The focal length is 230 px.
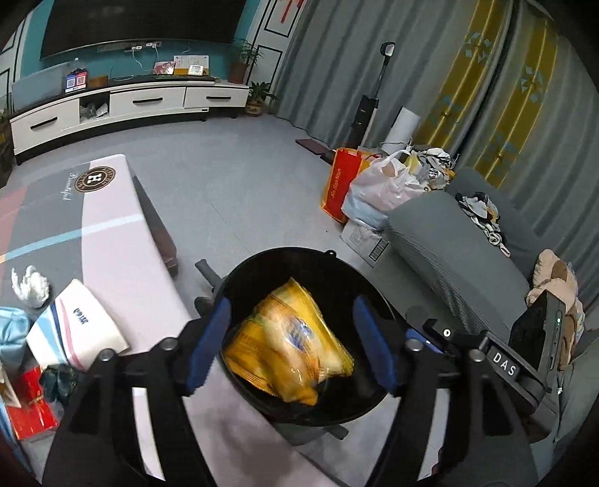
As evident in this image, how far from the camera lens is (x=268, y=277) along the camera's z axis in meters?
0.29

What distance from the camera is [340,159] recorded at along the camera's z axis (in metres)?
1.02

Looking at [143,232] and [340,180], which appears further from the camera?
[340,180]

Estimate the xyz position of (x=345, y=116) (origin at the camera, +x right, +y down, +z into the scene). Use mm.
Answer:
(493, -1114, 1809)

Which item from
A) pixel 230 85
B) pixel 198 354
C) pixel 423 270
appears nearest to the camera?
pixel 198 354

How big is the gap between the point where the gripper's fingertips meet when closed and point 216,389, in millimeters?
117

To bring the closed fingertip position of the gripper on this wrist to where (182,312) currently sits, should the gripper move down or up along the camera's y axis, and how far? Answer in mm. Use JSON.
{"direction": "down", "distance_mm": 35}

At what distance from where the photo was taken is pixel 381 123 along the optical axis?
5.226 ft

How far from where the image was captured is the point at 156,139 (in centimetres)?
124.2

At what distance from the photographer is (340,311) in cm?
33.7

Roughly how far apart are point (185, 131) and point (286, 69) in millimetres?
1379

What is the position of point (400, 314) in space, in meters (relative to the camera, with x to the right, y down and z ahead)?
(0.377, 0.251, 0.697)

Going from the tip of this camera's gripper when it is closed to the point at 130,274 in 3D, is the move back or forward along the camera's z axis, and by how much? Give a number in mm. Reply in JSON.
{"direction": "forward", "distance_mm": 74}

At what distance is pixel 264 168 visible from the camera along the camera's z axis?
4.409 feet

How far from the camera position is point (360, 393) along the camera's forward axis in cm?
21.5

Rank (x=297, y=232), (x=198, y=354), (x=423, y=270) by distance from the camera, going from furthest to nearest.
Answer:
(x=297, y=232), (x=423, y=270), (x=198, y=354)

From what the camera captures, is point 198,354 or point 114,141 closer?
point 198,354

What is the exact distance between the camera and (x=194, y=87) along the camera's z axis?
136.9 centimetres

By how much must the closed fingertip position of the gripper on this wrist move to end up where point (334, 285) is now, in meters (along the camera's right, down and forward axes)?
(0.063, 0.029, 0.191)

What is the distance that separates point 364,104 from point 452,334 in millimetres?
1675

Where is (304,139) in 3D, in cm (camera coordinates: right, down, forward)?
(12.3, -93.2, 196.2)

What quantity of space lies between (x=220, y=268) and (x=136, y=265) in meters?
0.54

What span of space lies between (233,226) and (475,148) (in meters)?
1.61

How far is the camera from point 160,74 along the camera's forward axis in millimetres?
1255

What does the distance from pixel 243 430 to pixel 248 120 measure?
88.55 inches

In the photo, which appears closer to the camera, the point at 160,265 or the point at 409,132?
the point at 160,265

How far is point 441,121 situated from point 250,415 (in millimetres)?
1860
